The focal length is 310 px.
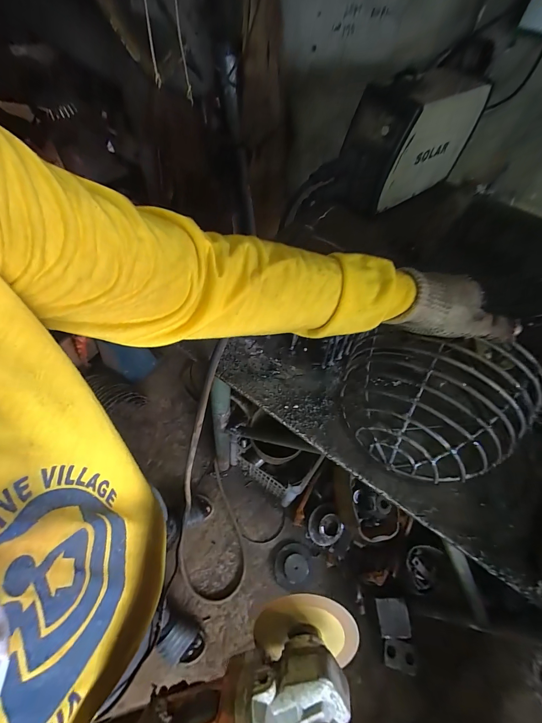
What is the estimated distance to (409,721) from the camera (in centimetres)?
89.9

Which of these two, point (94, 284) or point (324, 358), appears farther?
point (324, 358)

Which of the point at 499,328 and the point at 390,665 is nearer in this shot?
the point at 499,328

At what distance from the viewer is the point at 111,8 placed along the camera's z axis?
0.674 meters

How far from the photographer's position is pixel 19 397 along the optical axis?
0.181 meters

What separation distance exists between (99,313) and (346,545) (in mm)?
1171

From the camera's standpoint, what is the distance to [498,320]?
336 millimetres

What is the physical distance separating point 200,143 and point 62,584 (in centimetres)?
114.2

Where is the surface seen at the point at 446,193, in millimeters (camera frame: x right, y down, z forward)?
(453, -434, 801)

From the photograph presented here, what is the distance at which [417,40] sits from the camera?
0.792 m

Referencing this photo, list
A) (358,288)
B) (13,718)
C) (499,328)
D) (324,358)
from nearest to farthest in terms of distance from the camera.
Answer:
(13,718) → (358,288) → (499,328) → (324,358)

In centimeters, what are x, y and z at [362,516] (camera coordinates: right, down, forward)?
(30.8, 52.5, 104.3)

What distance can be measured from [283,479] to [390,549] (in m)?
0.424

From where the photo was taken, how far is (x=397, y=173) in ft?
2.211

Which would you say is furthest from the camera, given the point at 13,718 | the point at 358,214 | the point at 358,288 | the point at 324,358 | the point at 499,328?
the point at 358,214

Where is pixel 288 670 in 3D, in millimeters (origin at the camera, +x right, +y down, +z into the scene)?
(13, 228, 227)

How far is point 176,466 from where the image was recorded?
1.275m

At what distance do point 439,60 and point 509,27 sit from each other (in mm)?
132

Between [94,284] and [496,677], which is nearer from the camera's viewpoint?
[94,284]

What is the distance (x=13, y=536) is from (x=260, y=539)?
1.113m

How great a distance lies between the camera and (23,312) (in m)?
0.172

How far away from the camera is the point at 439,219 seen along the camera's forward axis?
75.0 cm

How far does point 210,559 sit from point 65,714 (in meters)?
0.994
